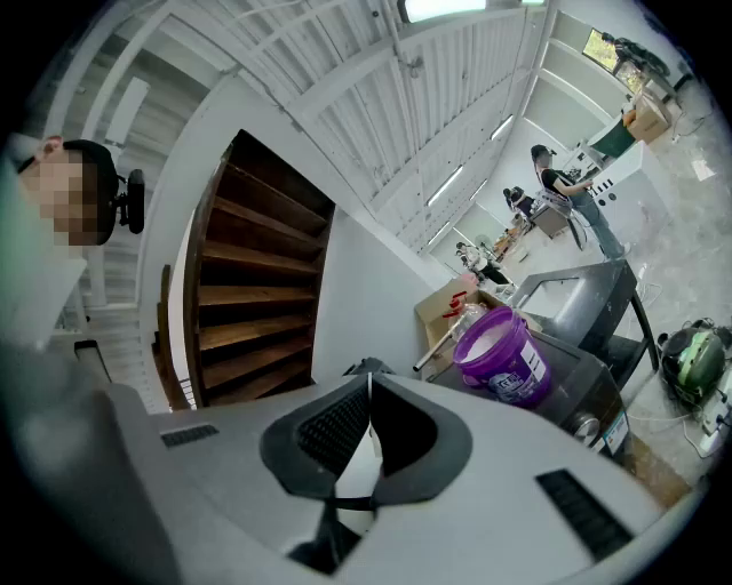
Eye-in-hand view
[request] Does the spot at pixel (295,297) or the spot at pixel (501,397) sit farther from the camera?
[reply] spot at pixel (295,297)
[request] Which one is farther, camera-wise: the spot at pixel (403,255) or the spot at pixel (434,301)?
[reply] spot at pixel (403,255)
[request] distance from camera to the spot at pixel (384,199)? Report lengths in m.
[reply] 2.32
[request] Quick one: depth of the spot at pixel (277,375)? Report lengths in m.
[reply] 1.45
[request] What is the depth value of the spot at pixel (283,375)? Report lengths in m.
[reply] 1.50
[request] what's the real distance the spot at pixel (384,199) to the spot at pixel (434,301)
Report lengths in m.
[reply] 1.66
